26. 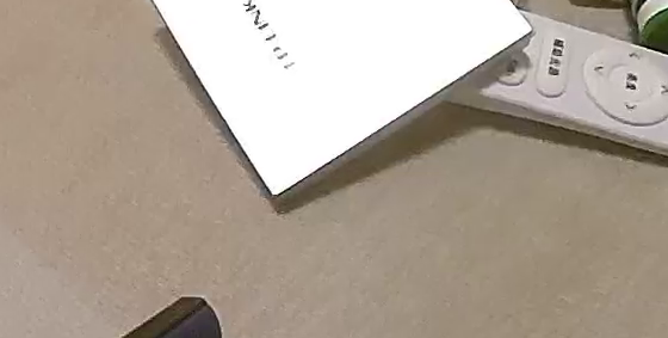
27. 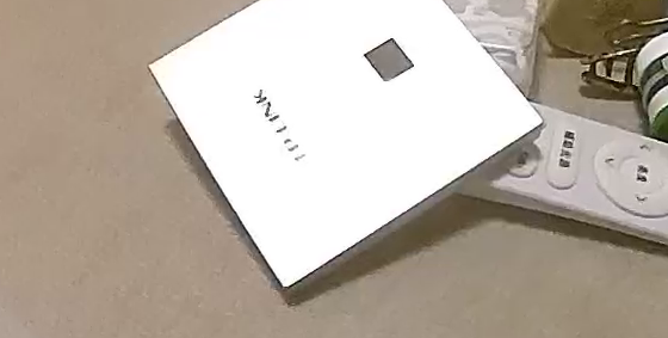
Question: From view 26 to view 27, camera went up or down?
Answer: Up

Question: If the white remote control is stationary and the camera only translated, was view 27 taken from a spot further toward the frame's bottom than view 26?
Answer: No

